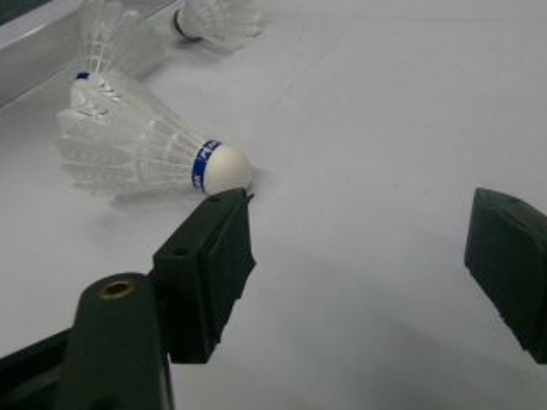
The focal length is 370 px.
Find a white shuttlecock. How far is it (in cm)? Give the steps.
Position in the image: (219, 21)
Opposite edges: (171, 24), (257, 24)
Span in the image = 257 - 171 = 86 px
True span: about 7.3 cm
Distance from the camera = focal length * true span / span in the image = 370 * 7.3 / 86 = 31.4 cm
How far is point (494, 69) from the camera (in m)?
0.22
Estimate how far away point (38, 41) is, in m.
0.41
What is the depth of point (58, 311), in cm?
15.6
